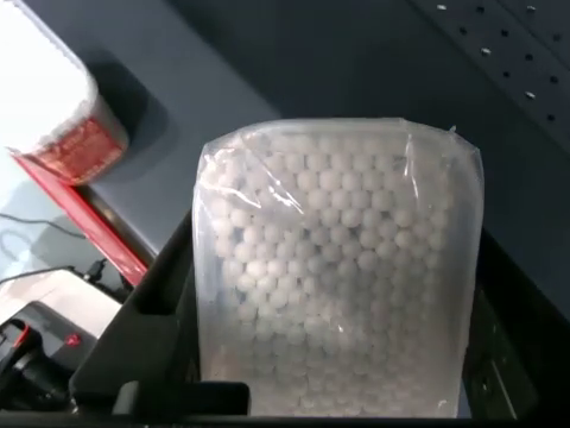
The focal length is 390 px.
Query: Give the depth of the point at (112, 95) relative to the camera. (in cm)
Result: The point at (112, 95) sits 29 centimetres from the camera.
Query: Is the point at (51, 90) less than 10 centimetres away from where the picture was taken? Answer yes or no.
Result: no
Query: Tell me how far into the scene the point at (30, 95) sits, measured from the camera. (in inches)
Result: The depth of the point at (30, 95) is 8 inches.
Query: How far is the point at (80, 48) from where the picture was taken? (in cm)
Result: Measured from the camera, the point at (80, 48) is 30 centimetres away.
